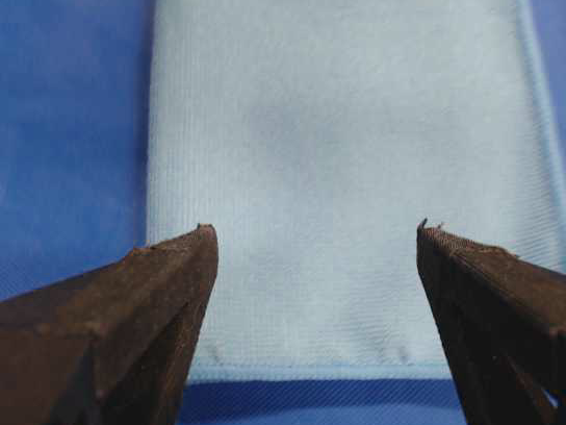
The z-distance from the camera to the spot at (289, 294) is twenty-three centimetres.
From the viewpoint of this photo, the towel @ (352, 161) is twenty-four centimetres away.
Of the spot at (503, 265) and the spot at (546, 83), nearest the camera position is the spot at (503, 265).
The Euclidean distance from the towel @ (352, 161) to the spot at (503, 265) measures thirteen centimetres.
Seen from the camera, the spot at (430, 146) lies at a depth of twenty-four centimetres.
